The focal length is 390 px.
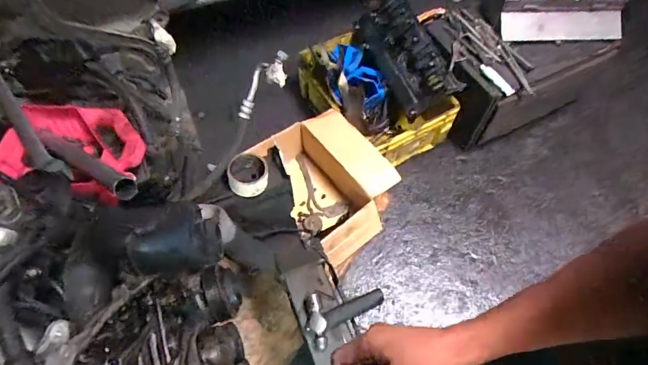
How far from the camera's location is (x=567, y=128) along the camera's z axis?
1546 mm

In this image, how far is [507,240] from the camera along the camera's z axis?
1423 mm

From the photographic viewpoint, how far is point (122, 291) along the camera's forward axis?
464mm

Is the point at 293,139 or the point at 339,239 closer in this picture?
the point at 339,239

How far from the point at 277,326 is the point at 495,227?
2.801 feet

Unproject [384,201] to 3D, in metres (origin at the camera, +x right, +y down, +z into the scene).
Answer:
(0.229, 0.070, 1.486)

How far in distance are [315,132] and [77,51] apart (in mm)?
739

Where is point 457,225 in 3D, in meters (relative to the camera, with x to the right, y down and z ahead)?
(0.496, 0.160, 1.456)

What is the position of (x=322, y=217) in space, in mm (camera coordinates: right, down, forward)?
(-5, 127, 1441)

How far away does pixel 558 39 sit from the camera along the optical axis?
1.531 m

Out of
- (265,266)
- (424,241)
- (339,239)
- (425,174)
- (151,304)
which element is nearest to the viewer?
(151,304)

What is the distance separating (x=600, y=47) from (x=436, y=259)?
3.477 ft

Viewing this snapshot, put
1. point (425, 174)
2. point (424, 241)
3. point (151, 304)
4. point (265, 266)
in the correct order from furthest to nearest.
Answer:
point (425, 174)
point (424, 241)
point (265, 266)
point (151, 304)

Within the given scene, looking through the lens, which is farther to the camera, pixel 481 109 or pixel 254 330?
pixel 481 109

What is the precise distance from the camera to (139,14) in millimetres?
948

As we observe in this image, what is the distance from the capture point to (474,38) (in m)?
1.511

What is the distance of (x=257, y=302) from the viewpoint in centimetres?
134.4

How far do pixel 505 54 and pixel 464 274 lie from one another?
83.1 cm

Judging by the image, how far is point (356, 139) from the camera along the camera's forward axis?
55.65 inches

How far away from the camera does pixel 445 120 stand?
152.4 centimetres

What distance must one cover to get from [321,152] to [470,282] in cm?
68.9

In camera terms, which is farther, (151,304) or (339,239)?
(339,239)

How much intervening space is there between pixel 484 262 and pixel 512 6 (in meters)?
0.970
